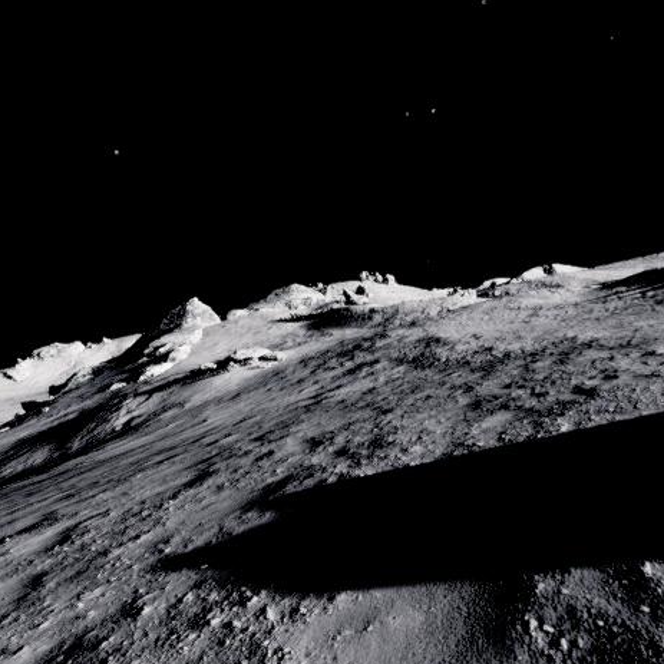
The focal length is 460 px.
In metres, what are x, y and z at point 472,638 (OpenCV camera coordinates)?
(0.78, 1.70, 2.35)

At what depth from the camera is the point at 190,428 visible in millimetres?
19299

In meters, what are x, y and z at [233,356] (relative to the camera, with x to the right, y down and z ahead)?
(-7.65, 2.15, 37.26)

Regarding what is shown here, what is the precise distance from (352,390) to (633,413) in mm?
11727

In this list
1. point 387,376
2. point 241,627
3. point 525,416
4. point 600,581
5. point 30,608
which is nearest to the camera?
point 600,581

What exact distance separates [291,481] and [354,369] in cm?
1719

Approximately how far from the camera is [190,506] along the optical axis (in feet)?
21.8

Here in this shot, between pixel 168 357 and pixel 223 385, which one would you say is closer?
pixel 223 385

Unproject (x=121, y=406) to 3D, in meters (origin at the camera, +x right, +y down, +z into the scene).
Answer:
(-15.07, 5.62, 34.73)

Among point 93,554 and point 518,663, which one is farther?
point 93,554

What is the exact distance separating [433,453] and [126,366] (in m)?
71.7

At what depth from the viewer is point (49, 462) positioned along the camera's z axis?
86.9 ft

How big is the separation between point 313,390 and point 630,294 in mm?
24871

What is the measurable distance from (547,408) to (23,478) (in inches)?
855

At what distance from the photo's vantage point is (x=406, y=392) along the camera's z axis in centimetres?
1257

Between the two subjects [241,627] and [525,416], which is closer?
[241,627]

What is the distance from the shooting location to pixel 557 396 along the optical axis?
7.29m

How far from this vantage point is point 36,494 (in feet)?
40.7

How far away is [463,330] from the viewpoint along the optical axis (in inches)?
1153

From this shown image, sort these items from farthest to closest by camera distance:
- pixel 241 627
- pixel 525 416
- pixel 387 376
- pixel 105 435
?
pixel 105 435, pixel 387 376, pixel 525 416, pixel 241 627

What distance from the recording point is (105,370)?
73104 millimetres

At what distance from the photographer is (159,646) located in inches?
128

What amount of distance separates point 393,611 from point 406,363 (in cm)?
1830
